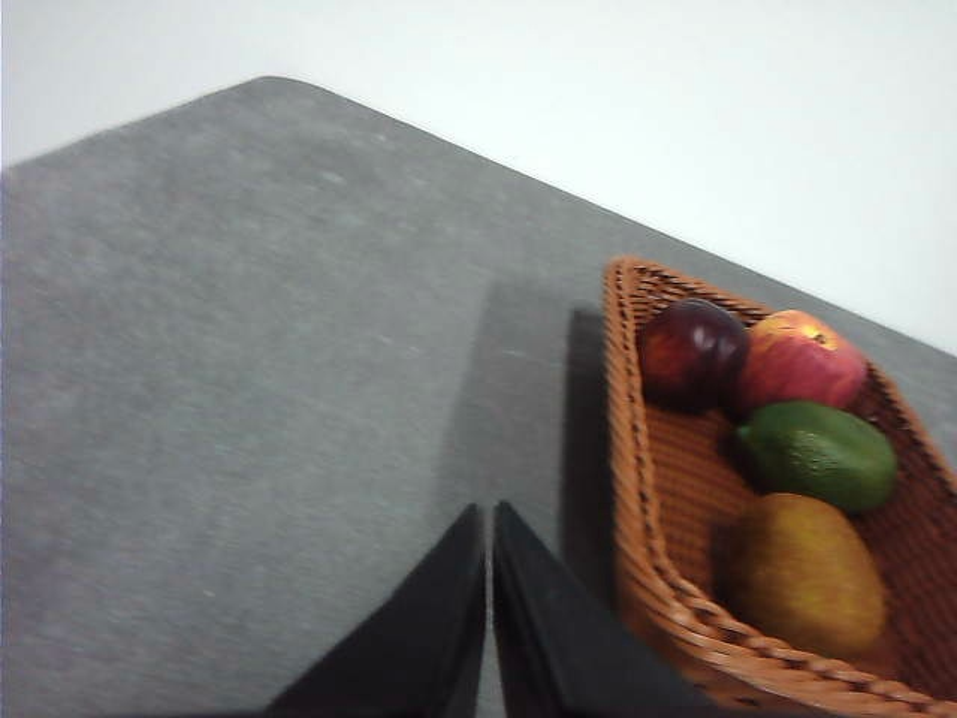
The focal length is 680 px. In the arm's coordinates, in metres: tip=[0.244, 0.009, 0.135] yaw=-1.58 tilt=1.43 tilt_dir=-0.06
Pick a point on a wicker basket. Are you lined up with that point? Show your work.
Wicker basket: at (643, 510)
Where the gripper would land if lowered straight down: below the picture
Error right in the picture ≈ 0.075 m
Error up in the picture ≈ 0.089 m
Picture right, in the arm's axes = (cos(yaw), sin(yaw)) = (cos(-1.58), sin(-1.58)) = (-0.009, -1.000)
Picture up, in the arm's axes = (-sin(yaw), cos(yaw)) = (1.000, -0.009)
Move = error right * picture right + error up * picture up = 0.075 * (-0.009, -1.000) + 0.089 * (1.000, -0.009) = (0.088, -0.076) m
New position = tip + move = (0.244, 0.009) + (0.088, -0.076) = (0.332, -0.067) m
Length of the move = sqrt(0.088^2 + (-0.076)^2) = 0.116 m
Lined up (within 0.02 m)? 0.116 >= 0.02, so no
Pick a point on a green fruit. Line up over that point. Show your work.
Green fruit: at (821, 453)
Where the gripper would land if lowered straight down: below the picture
Error right in the picture ≈ 0.195 m
Error up in the picture ≈ 0.181 m
Picture right, in the arm's axes = (cos(yaw), sin(yaw)) = (cos(-1.58), sin(-1.58)) = (-0.009, -1.000)
Picture up, in the arm's axes = (-sin(yaw), cos(yaw)) = (1.000, -0.009)
Move = error right * picture right + error up * picture up = 0.195 * (-0.009, -1.000) + 0.181 * (1.000, -0.009) = (0.179, -0.197) m
New position = tip + move = (0.244, 0.009) + (0.179, -0.197) = (0.423, -0.188) m
Length of the move = sqrt(0.179^2 + (-0.197)^2) = 0.266 m
Lined up before the move (within 0.02 m)? 0.266 >= 0.02, so no
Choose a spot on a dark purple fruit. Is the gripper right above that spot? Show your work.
Dark purple fruit: at (691, 355)
Where the gripper would land if lowered straight down: below the picture
Error right in the picture ≈ 0.133 m
Error up in the picture ≈ 0.230 m
Picture right, in the arm's axes = (cos(yaw), sin(yaw)) = (cos(-1.58), sin(-1.58)) = (-0.009, -1.000)
Picture up, in the arm's axes = (-sin(yaw), cos(yaw)) = (1.000, -0.009)
Move = error right * picture right + error up * picture up = 0.133 * (-0.009, -1.000) + 0.230 * (1.000, -0.009) = (0.229, -0.135) m
New position = tip + move = (0.244, 0.009) + (0.229, -0.135) = (0.473, -0.126) m
Length of the move = sqrt(0.229^2 + (-0.135)^2) = 0.266 m
Lined up (within 0.02 m)? 0.266 >= 0.02, so no
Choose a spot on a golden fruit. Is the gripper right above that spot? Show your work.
Golden fruit: at (806, 575)
Where the gripper would land if lowered straight down: below the picture
Error right in the picture ≈ 0.147 m
Error up in the picture ≈ 0.090 m
Picture right, in the arm's axes = (cos(yaw), sin(yaw)) = (cos(-1.58), sin(-1.58)) = (-0.009, -1.000)
Picture up, in the arm's axes = (-sin(yaw), cos(yaw)) = (1.000, -0.009)
Move = error right * picture right + error up * picture up = 0.147 * (-0.009, -1.000) + 0.090 * (1.000, -0.009) = (0.089, -0.148) m
New position = tip + move = (0.244, 0.009) + (0.089, -0.148) = (0.333, -0.139) m
Length of the move = sqrt(0.089^2 + (-0.148)^2) = 0.173 m
Lined up (within 0.02 m)? 0.173 >= 0.02, so no
